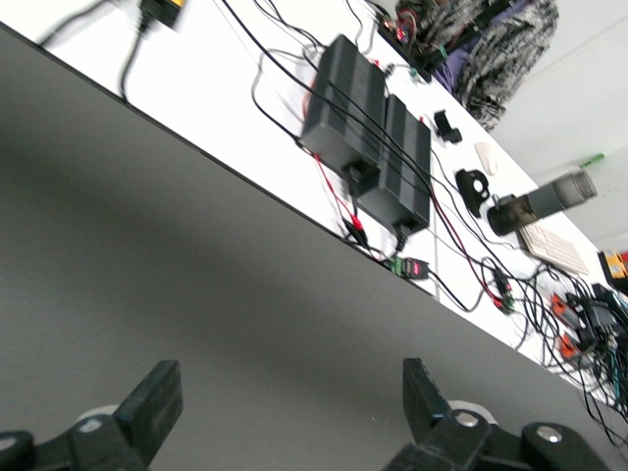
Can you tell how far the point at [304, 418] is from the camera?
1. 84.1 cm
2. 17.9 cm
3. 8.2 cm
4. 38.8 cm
4.
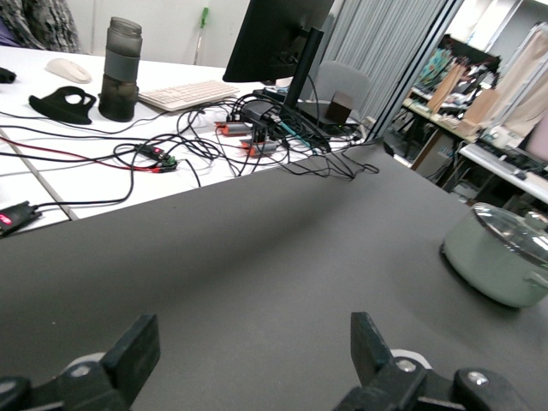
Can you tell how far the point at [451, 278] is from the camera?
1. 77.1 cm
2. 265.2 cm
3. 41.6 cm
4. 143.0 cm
1.
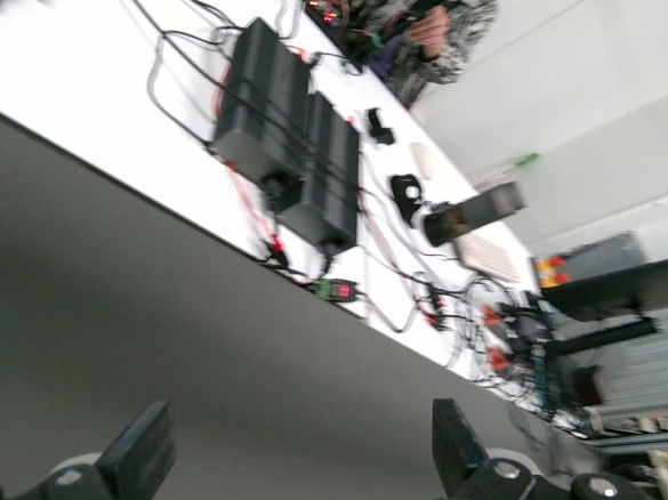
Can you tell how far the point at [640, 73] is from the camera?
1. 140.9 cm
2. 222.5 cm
2.
